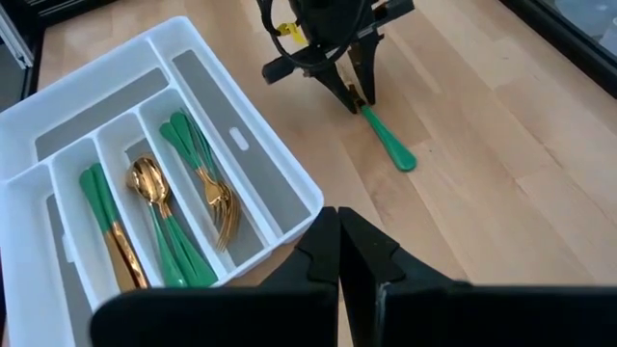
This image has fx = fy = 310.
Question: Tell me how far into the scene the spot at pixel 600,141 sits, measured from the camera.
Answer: It's roughly 32.7 cm from the lens.

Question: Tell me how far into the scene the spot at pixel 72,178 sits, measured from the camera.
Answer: It's roughly 39.2 cm from the lens.

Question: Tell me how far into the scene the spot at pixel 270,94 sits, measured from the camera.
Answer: It's roughly 43.8 cm from the lens.

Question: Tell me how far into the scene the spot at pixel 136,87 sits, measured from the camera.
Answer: It's roughly 48.3 cm from the lens.

